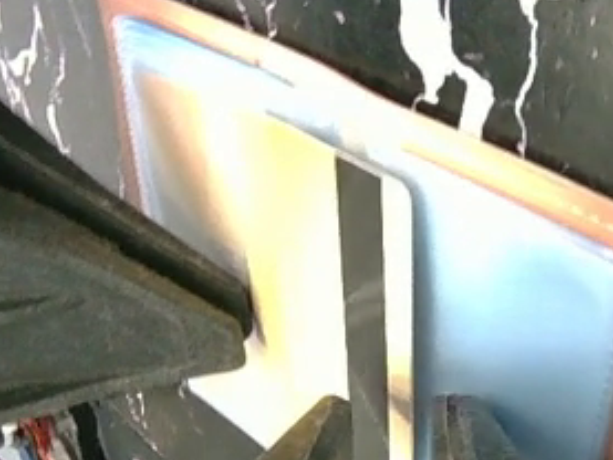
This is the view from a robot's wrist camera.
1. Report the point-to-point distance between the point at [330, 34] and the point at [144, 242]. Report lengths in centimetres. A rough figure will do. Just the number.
6
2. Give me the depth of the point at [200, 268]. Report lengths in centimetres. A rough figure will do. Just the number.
19
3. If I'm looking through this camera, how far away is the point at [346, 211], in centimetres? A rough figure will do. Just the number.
16
